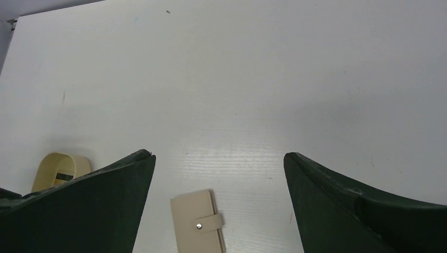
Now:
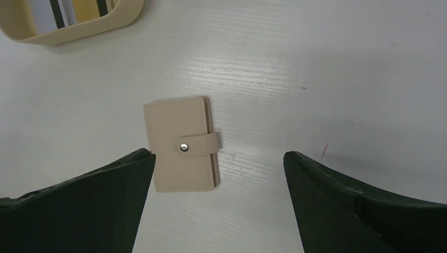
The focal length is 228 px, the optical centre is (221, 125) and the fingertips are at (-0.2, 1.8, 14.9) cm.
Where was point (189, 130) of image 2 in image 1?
[201, 213]
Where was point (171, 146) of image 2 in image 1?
[190, 226]
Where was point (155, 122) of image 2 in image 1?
[178, 210]
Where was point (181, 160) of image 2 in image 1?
[197, 236]
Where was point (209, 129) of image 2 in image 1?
[214, 211]
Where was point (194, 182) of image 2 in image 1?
[208, 251]
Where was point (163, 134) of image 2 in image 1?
[184, 218]
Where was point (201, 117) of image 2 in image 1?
[208, 203]
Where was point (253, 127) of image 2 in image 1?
[243, 207]
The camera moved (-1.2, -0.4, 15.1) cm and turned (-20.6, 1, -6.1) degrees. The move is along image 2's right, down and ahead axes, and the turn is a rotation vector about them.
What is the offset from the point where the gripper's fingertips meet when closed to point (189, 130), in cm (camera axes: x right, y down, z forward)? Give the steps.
Same point in image 1: (201, 213)
Lens distortion: small
Corrected for the turn = (201, 213) rotated by (20.6, -1, 6.1) degrees = (194, 125)
Shift in x = 194 - 189 = 5 px, too small to triangulate
Depth by eye ≈ 25.7 cm
Right of the camera = (x - centre x) * depth / focal length = (189 - 221) * 25.7 / 228 = -3.6 cm
Down from the camera = (y - centre y) * depth / focal length = (130 - 125) * 25.7 / 228 = 0.6 cm
From the fingertips = (right, down, depth) - fingertips = (-3.6, 0.6, 25.7) - (-0.2, 1.8, 14.9) = (-3.4, -1.2, 10.8) cm
Would closing now pinch that exact spot? no
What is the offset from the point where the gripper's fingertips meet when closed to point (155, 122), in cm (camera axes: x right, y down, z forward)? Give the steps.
Same point in image 1: (178, 210)
Lens distortion: small
Corrected for the turn = (178, 210) rotated by (20.6, -1, 6.1) degrees = (172, 120)
Shift in x = 172 - 155 = 17 px
Pixels from centre = 172 - 221 = -49 px
Depth = (focal length * move right - pixels from centre * move ahead) / shift = (228 * (-1.2) - (-49) * 15.1) / 17 = (-273.6 - (-739.9)) / 17 = 466.3 / 17 = 27.4 cm
Right of the camera = (x - centre x) * depth / focal length = (155 - 221) * 27.4 / 228 = -7.9 cm
Down from the camera = (y - centre y) * depth / focal length = (122 - 125) * 27.4 / 228 = -0.4 cm
From the fingertips = (right, down, depth) - fingertips = (-7.9, -0.4, 27.4) - (-0.2, 1.8, 14.9) = (-7.7, -2.2, 12.5) cm
Would closing now pinch that exact spot? no
